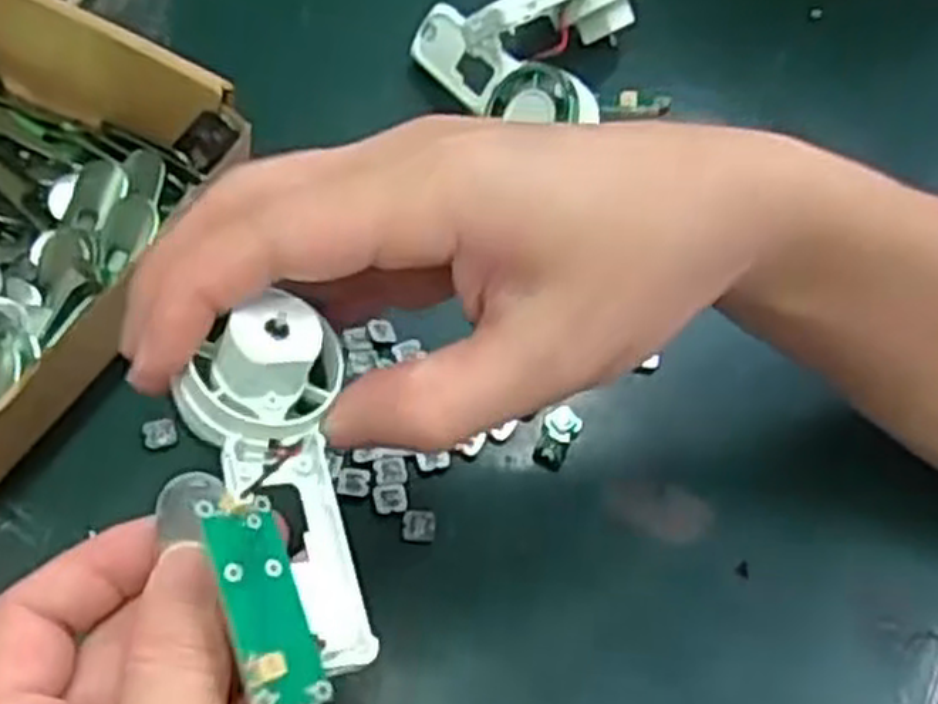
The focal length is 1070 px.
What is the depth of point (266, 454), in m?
0.234
